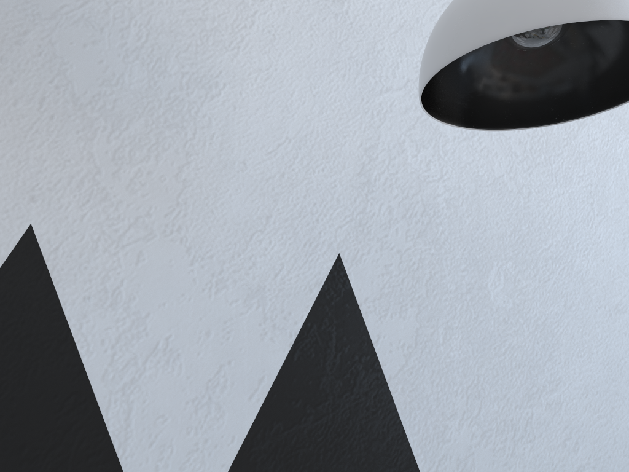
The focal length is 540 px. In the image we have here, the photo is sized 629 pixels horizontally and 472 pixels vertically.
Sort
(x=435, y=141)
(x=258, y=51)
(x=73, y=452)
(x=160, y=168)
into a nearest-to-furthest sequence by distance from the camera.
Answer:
(x=73, y=452), (x=160, y=168), (x=258, y=51), (x=435, y=141)

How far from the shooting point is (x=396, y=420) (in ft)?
2.04

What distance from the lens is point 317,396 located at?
59 centimetres

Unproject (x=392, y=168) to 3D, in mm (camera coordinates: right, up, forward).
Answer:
(95, 88, 666)

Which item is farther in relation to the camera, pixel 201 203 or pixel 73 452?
pixel 201 203

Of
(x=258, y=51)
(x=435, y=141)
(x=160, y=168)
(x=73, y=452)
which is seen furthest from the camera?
(x=435, y=141)

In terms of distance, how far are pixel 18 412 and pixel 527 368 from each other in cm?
57

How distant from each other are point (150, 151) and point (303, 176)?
0.56 feet

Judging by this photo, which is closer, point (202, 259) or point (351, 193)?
point (202, 259)

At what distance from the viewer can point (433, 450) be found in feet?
2.07

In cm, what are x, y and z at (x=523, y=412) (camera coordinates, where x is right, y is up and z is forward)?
(26, -21, 68)

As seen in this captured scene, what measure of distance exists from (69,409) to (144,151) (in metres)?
0.26

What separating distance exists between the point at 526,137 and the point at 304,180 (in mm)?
331

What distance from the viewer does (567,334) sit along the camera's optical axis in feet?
2.35

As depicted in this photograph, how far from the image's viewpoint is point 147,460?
20.8 inches

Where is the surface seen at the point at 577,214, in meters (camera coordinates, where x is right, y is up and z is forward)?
(0.36, 0.04, 0.75)

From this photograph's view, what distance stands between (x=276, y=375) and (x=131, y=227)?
216 millimetres

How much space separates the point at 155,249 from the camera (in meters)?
0.56

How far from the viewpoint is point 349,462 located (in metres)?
0.60

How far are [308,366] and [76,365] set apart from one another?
0.23 m

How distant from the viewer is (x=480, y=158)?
712 mm

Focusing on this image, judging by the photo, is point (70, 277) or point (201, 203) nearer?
point (70, 277)

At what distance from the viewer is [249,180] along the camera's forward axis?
1.98ft
